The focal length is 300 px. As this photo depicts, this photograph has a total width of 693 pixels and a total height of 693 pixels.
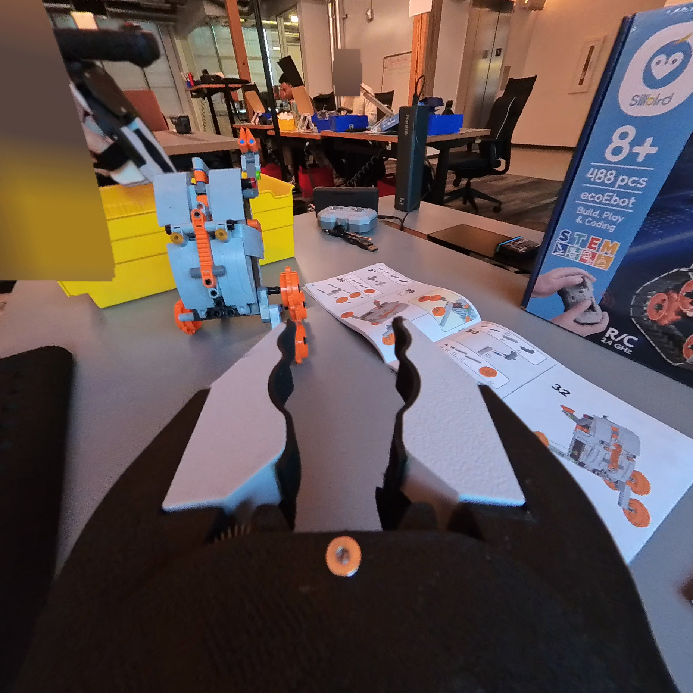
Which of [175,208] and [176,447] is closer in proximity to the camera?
[176,447]

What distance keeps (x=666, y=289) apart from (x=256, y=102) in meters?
4.89

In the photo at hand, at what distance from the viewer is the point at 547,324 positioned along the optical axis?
30.9 centimetres

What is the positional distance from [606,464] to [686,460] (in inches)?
1.97

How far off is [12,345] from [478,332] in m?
0.48

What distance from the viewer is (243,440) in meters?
0.07

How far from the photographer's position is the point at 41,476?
0.19m

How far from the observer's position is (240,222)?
23.4cm

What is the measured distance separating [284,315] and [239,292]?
0.282 feet

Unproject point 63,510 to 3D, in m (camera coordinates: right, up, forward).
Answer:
(-0.172, -0.099, 0.184)

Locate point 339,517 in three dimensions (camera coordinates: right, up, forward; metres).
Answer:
(-0.004, -0.098, 0.173)

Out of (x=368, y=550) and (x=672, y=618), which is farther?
(x=672, y=618)

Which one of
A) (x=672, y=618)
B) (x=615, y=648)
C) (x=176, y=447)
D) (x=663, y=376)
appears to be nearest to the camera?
(x=615, y=648)

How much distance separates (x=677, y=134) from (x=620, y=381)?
0.17 meters

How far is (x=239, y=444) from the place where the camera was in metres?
0.07

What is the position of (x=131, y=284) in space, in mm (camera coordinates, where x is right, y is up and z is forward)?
(-265, 77, 372)

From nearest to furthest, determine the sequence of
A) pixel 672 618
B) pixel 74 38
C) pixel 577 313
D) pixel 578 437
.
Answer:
pixel 672 618 → pixel 578 437 → pixel 577 313 → pixel 74 38

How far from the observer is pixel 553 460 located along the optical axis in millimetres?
70

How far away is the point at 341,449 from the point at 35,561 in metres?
0.17

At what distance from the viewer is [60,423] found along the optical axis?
0.23 meters

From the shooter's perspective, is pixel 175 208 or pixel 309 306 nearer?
pixel 175 208

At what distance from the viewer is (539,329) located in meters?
0.30

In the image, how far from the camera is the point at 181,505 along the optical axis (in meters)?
0.06
